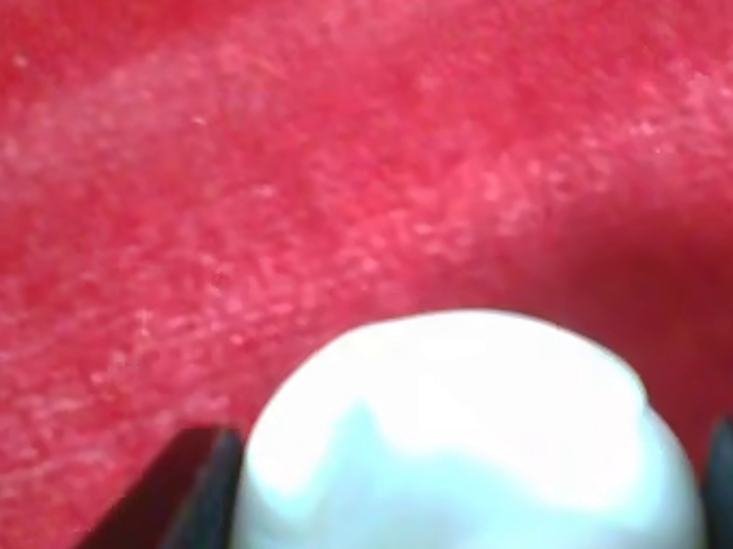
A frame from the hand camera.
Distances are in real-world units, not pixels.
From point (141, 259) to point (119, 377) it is 16 millimetres.
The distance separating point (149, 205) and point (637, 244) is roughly 62 millimetres.
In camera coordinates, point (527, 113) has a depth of 161 millimetres.
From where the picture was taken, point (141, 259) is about 169 millimetres away.
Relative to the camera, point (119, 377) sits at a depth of 172 millimetres.
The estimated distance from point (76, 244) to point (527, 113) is 60 millimetres.
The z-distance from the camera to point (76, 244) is 169 millimetres.
